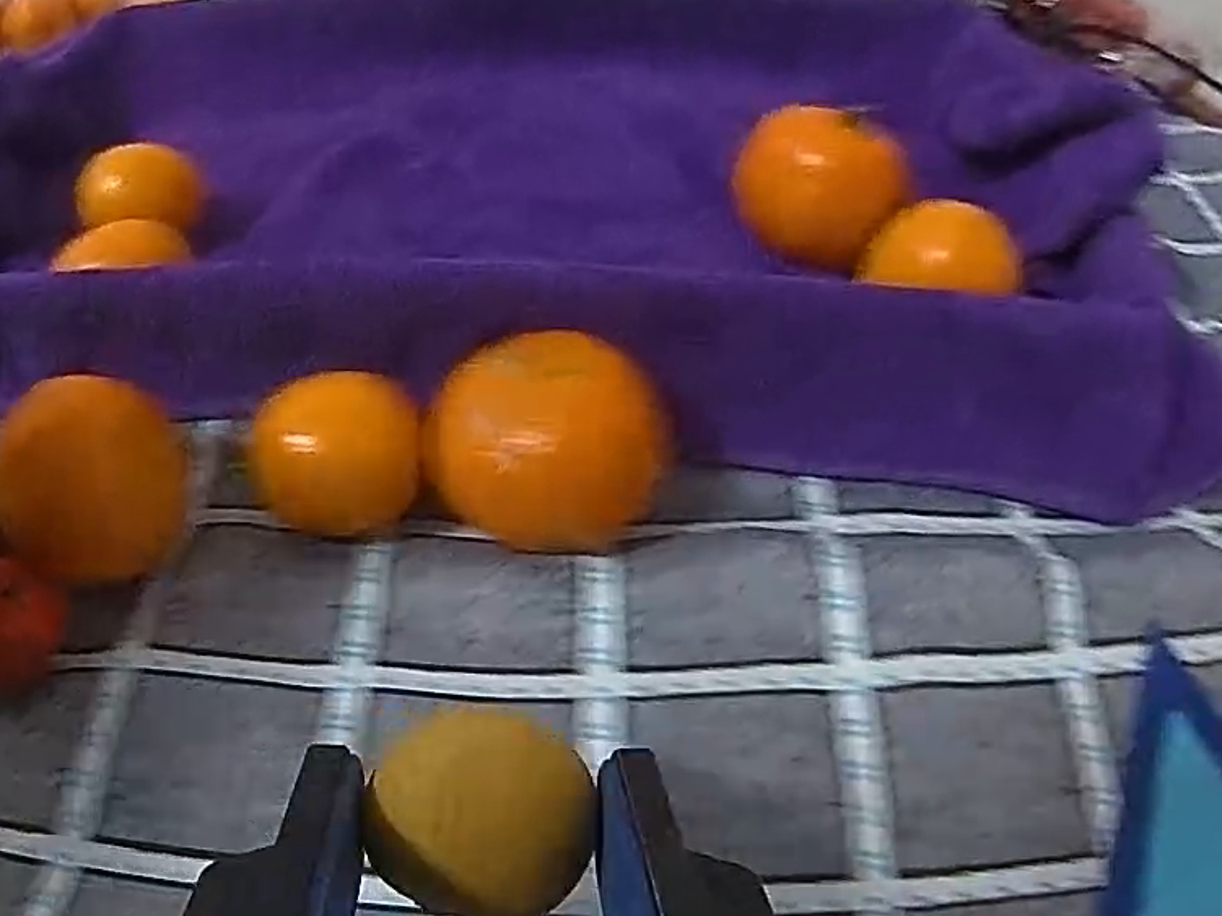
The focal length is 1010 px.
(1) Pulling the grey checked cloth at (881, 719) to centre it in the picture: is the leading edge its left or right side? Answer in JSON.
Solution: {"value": "left"}
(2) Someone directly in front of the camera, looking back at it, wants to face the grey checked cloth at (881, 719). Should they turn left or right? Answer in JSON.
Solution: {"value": "left"}
